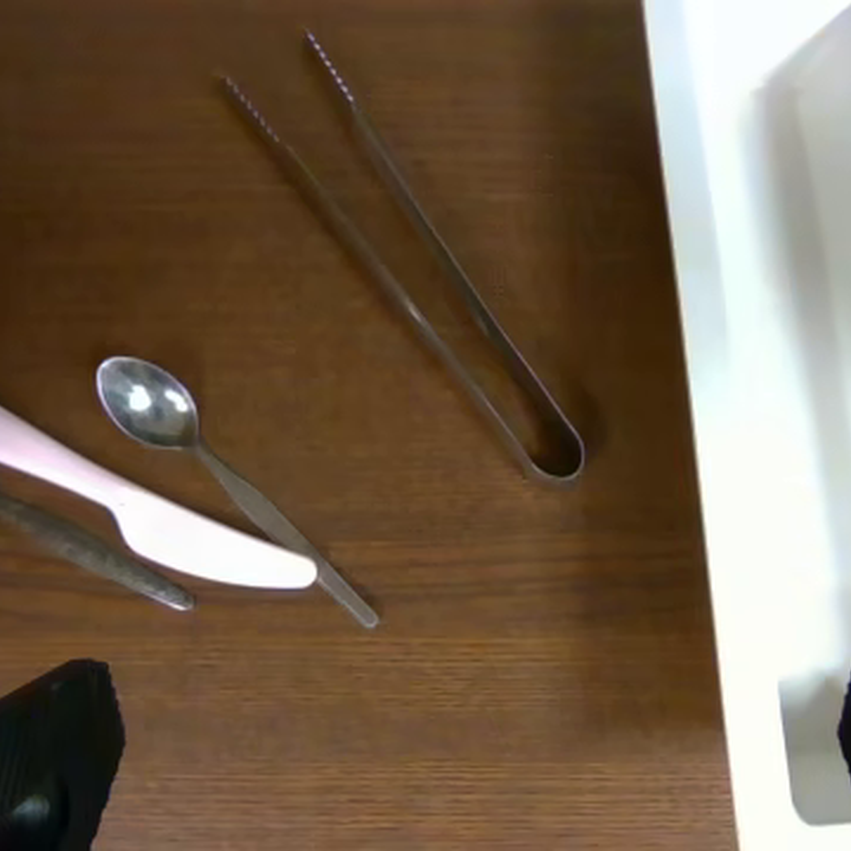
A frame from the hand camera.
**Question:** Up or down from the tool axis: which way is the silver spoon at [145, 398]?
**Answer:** down

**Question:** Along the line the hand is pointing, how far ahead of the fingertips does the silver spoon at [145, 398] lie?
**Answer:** 18.7cm

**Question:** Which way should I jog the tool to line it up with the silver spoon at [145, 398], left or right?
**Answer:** left

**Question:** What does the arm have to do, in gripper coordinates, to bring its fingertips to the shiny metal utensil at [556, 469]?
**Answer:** 2.7cm to the right; 7.4cm down; 19.1cm forward

